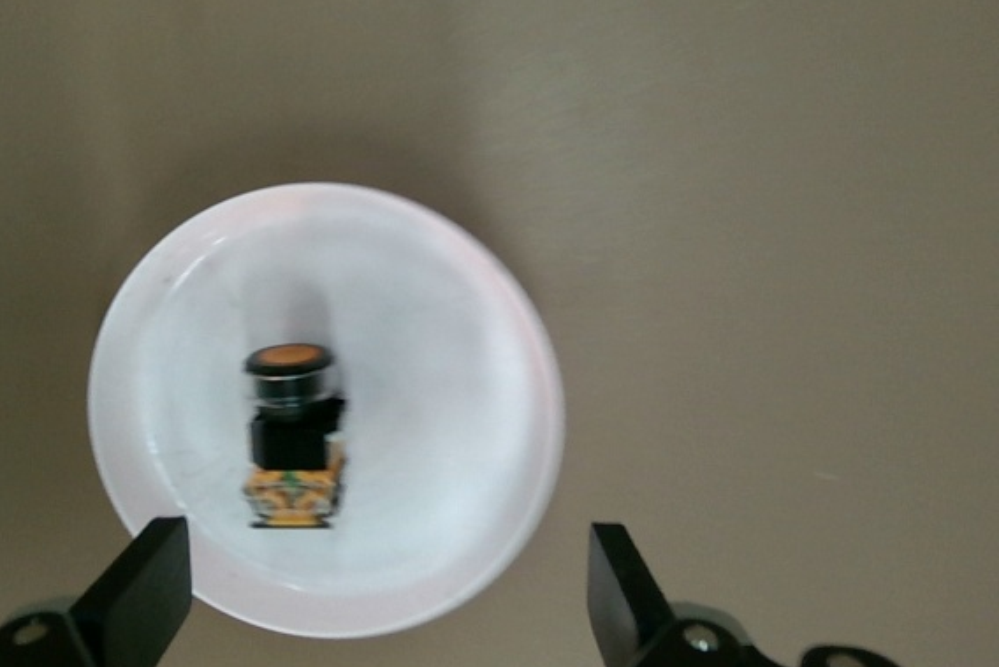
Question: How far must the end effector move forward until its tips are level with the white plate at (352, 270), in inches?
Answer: 4.4 inches

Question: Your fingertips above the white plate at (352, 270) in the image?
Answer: no

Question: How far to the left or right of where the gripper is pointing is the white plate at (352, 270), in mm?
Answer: 23 millimeters to the left

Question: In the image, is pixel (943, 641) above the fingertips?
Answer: no

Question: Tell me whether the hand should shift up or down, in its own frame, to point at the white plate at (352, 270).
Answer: up

